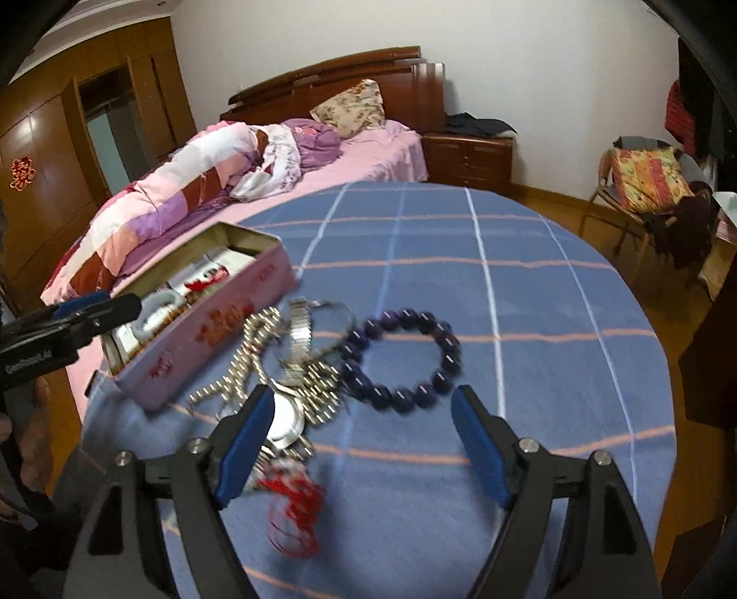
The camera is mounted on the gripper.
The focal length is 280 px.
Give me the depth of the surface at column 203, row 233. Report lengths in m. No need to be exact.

I'd say 0.31 meters.

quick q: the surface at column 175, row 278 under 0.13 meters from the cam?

No

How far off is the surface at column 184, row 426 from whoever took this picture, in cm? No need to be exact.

17 centimeters.

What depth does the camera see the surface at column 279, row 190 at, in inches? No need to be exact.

The camera is 36 inches from the surface at column 279, row 190.

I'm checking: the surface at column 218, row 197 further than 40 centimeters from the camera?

Yes

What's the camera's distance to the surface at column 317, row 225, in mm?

The camera is 342 millimeters from the surface at column 317, row 225.

